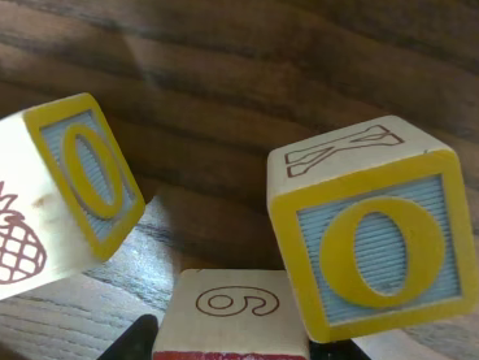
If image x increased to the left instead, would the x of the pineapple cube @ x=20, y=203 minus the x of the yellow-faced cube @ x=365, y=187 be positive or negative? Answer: Positive.
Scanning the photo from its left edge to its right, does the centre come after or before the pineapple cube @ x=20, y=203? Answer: After.
